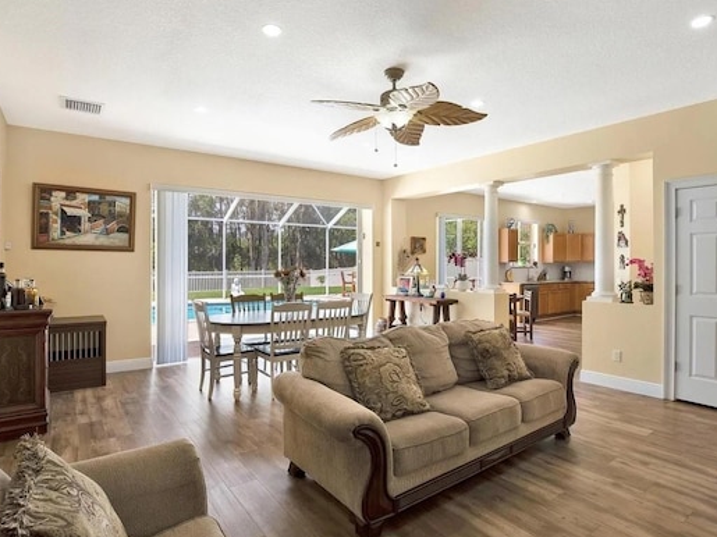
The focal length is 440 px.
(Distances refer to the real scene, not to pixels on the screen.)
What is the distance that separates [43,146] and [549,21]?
5234mm

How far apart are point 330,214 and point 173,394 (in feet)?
17.7

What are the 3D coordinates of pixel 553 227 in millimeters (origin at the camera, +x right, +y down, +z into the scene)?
(4956, -1048, 11251)

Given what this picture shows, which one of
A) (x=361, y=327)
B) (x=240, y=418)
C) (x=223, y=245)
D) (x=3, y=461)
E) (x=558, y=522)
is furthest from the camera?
(x=223, y=245)

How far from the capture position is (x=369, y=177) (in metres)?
7.77

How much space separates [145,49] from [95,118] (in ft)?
6.44

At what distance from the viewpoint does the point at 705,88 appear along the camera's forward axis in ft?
12.3

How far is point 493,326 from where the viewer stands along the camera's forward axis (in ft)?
11.8

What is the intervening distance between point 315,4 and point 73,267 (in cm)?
428

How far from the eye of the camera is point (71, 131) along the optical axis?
5032mm

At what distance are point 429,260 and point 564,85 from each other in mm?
5267

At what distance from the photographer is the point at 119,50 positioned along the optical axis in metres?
3.11

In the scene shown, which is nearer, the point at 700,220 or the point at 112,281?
the point at 700,220

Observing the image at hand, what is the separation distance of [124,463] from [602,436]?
3387 millimetres

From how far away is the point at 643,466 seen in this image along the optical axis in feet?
9.68

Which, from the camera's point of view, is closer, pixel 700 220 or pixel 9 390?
pixel 9 390

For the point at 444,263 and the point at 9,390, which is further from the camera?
the point at 444,263

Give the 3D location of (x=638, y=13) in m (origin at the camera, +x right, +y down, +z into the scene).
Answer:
(1.66, -1.52, 2.62)

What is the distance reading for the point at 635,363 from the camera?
15.1ft

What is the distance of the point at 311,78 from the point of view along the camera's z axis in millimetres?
3577

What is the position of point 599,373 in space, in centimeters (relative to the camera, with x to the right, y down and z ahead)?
(266, 116, 489)

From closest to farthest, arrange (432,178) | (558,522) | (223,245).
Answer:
(558,522)
(432,178)
(223,245)

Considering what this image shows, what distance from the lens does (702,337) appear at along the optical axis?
4.16 m
